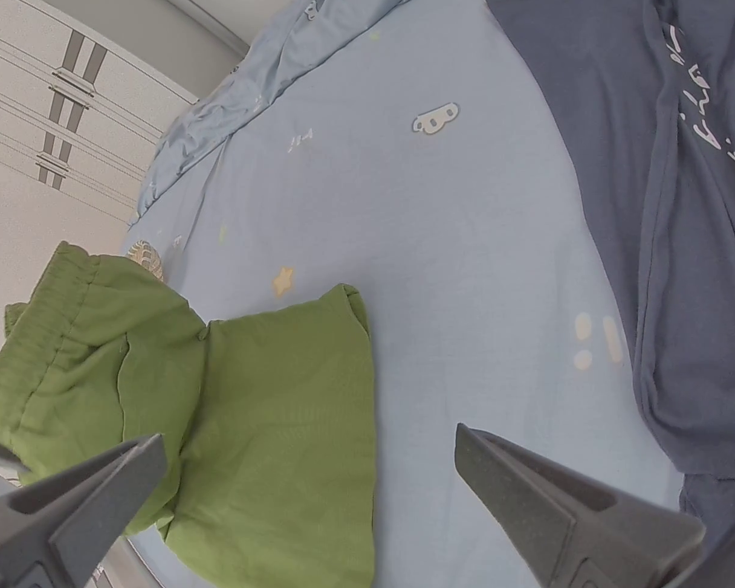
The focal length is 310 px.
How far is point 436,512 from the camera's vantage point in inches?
6.91

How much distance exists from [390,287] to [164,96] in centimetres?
150.3

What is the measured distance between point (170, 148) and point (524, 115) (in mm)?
999

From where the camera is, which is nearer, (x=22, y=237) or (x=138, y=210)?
(x=138, y=210)

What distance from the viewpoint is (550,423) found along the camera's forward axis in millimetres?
163

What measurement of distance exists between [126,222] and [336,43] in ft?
7.941

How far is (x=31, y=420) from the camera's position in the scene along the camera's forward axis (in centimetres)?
11.1

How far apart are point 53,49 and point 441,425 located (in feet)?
5.998

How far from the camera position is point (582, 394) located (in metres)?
0.159

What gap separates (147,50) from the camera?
0.895 m

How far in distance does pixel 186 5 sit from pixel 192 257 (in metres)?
1.549

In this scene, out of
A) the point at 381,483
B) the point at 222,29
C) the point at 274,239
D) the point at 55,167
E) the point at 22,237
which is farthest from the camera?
the point at 22,237

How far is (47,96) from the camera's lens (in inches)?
34.27

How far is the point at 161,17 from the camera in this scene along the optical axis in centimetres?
94.7

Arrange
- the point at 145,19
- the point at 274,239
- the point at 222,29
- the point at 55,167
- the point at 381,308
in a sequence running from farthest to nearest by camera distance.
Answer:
1. the point at 55,167
2. the point at 222,29
3. the point at 145,19
4. the point at 274,239
5. the point at 381,308

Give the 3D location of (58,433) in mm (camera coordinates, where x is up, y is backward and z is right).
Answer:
(-89, -123, -183)

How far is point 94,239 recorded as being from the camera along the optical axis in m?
1.903

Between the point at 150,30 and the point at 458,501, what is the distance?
1783mm

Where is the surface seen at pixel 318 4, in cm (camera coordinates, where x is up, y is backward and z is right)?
(60.9, -50.7, -7.3)

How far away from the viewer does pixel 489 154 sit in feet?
0.812

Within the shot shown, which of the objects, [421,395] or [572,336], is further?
[421,395]

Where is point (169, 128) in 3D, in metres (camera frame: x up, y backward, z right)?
(0.735, -1.086, -0.836)

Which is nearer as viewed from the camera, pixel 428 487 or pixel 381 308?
pixel 428 487
